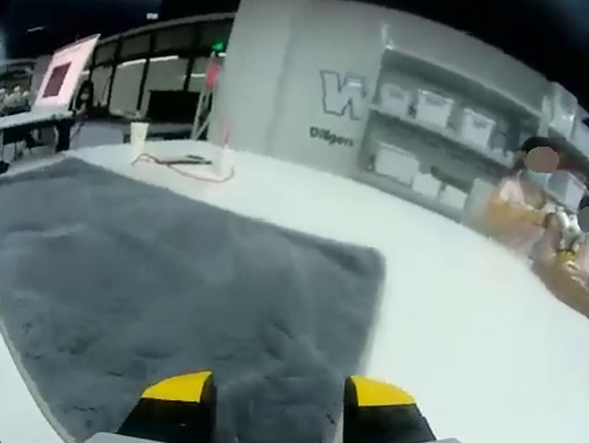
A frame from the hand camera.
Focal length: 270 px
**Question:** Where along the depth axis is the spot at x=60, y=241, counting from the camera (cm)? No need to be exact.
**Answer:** 21 cm

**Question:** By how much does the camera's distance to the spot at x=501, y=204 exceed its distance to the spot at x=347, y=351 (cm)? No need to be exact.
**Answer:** 81 cm

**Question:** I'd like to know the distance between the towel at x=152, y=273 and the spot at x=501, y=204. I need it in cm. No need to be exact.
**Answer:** 134 cm

